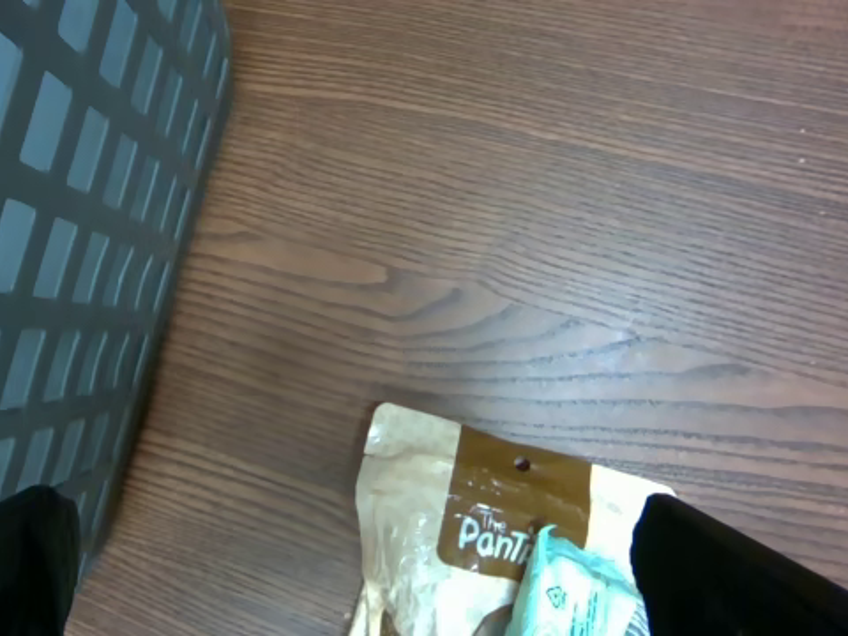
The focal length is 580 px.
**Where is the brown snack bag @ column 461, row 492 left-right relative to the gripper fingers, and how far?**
Roughly 5.4 centimetres to the right.

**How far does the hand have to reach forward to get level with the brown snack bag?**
That'd be 13.6 centimetres.

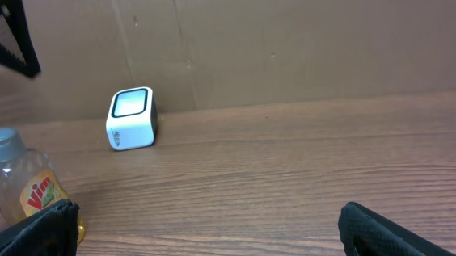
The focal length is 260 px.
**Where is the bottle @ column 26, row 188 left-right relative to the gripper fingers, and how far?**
Roughly 19.6 centimetres to the left.

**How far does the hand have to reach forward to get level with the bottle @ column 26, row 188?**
That'd be 14.1 centimetres.

